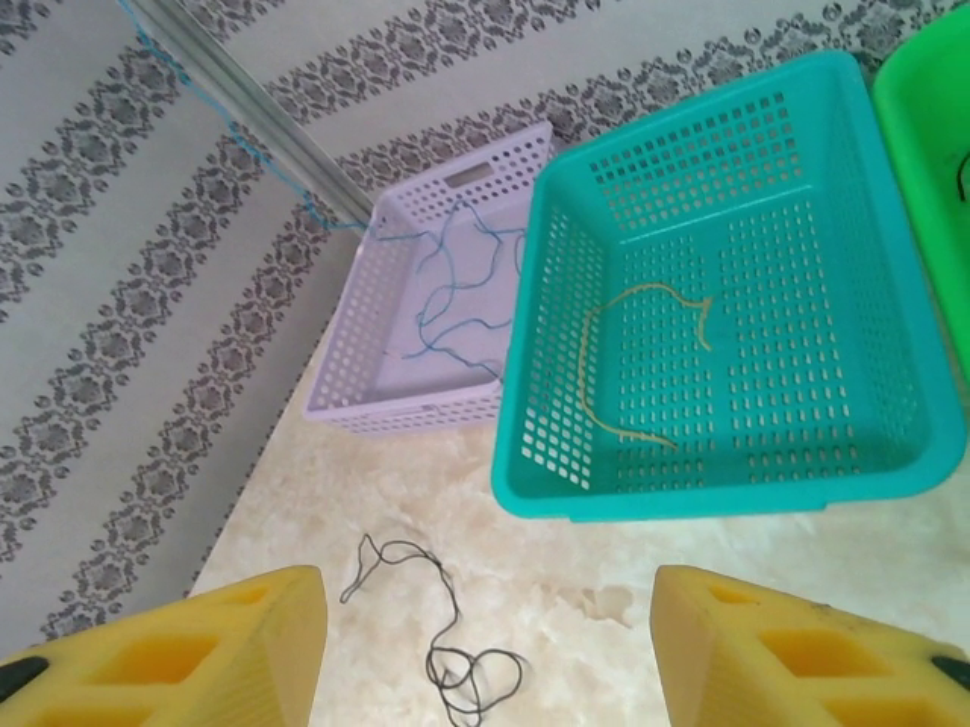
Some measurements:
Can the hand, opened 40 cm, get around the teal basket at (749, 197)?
Yep
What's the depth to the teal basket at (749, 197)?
About 0.530 m.
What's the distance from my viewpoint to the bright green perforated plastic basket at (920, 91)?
Maybe 0.414 m.
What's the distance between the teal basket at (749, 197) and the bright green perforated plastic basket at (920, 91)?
The distance is about 0.141 m.
